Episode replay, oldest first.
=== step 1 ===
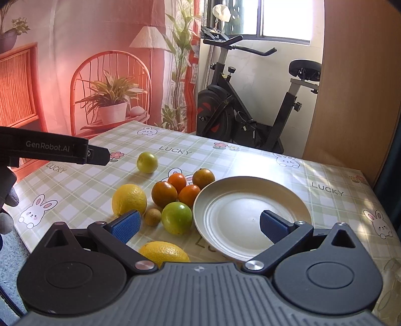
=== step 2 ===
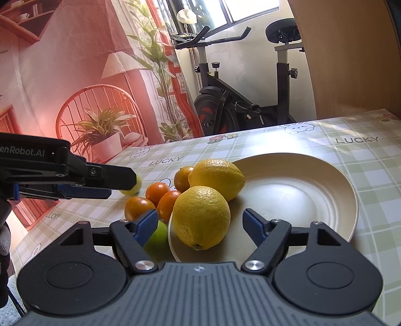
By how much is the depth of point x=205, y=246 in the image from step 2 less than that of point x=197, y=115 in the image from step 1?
47.7 inches

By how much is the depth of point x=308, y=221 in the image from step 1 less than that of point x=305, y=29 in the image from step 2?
4.0 inches

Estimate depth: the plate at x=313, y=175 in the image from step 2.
7.6 inches

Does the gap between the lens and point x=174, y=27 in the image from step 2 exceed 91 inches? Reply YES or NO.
NO

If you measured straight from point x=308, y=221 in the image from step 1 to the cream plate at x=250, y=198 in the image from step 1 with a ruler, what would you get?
4.6 inches

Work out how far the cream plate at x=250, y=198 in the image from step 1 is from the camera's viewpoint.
13.1 inches

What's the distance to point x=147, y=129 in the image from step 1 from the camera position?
25.1 inches

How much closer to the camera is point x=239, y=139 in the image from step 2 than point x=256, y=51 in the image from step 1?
28.0 inches

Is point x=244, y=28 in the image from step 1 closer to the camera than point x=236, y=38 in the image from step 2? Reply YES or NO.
NO

